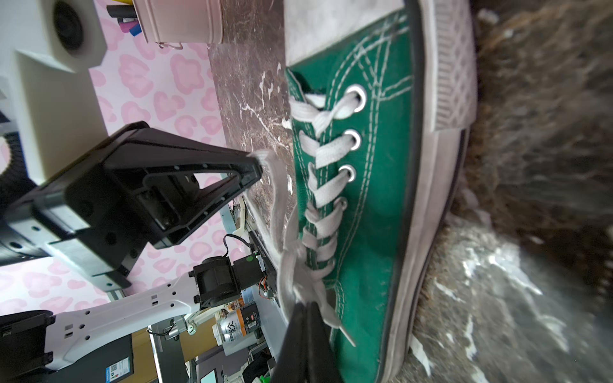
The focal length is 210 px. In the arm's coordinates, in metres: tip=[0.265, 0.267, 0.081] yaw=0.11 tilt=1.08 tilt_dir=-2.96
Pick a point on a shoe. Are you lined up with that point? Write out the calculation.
Shoe: at (382, 77)
Going straight down, the gripper lands at: (372, 275)
Gap right in the image ~ -0.011 m (as if seen from straight overhead; perspective puts the point's pixel right of the landing spot)
Gap up in the image ~ 0.086 m
Image right, in the arm's axes = (cos(yaw), sin(yaw)) = (cos(0.11), sin(0.11)) = (0.994, 0.110)
Image up, in the arm's axes = (-sin(yaw), cos(yaw)) = (-0.110, 0.994)
Move = gap right * image right + gap up * image up = -0.011 * (0.994, 0.110) + 0.086 * (-0.110, 0.994) = (-0.020, 0.084) m
Goal = tip + move = (0.265, 0.267) + (-0.020, 0.084) = (0.245, 0.351) m
Distance to move = sqrt((-0.020)**2 + 0.084**2) = 0.086 m
Lined up (within 0.02 m)? 0.086 >= 0.02, so no
